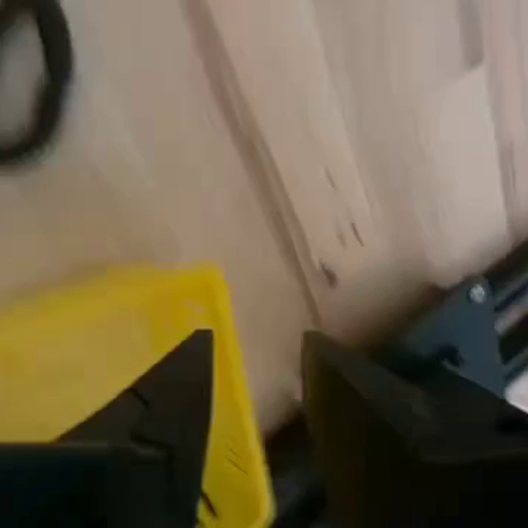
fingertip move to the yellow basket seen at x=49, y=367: 8 cm to the left; 5 cm down; 7 cm forward
